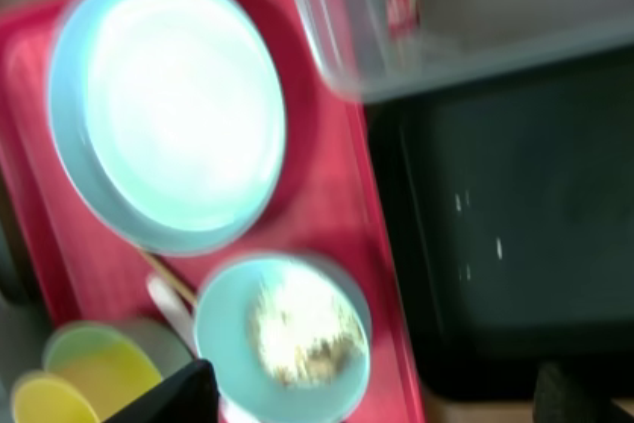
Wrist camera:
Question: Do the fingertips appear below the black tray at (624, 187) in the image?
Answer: Yes.

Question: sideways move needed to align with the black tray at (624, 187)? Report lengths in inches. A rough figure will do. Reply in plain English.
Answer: Maybe 5 inches right.

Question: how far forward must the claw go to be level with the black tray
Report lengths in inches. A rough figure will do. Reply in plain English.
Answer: About 7 inches along the axis.

